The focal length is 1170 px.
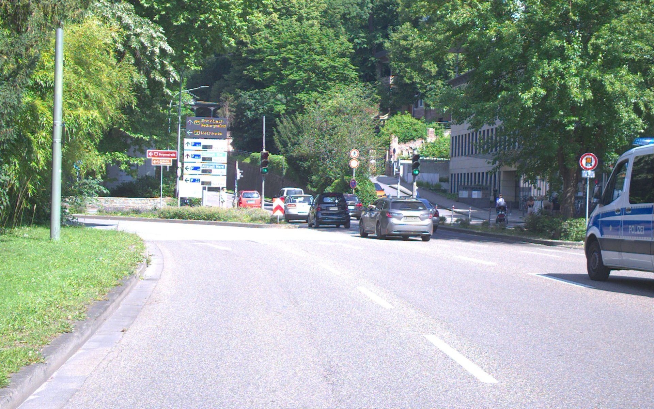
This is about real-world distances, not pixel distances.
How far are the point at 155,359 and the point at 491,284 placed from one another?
9535 millimetres

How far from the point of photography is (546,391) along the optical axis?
8.76m

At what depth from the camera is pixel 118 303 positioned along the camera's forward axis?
46.3 feet

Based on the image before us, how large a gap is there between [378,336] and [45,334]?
11.2 feet

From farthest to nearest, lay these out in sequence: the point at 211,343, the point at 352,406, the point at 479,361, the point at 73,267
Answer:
the point at 73,267
the point at 211,343
the point at 479,361
the point at 352,406

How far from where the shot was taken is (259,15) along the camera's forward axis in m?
74.9

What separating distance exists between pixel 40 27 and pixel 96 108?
780 centimetres

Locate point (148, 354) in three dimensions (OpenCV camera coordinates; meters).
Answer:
(-1.61, 1.39, 10.61)

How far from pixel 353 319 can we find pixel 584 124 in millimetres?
26766

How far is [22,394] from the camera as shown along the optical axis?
8026mm

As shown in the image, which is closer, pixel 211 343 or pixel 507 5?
pixel 211 343

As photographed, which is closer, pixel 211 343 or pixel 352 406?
pixel 352 406

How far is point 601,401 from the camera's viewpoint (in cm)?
846

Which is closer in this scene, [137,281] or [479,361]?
[479,361]

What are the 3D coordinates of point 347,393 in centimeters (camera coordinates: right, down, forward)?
(17, 143, 873)

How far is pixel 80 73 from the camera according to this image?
1259 inches

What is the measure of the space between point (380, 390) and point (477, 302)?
7130 mm

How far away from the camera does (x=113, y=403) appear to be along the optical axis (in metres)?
8.23

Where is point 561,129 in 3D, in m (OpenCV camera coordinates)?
(8.31, -2.49, 41.05)

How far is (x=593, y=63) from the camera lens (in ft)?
124

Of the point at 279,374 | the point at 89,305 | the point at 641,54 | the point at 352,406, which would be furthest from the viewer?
the point at 641,54

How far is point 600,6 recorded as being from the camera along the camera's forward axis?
3846 cm

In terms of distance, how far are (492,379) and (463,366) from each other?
2.44 feet
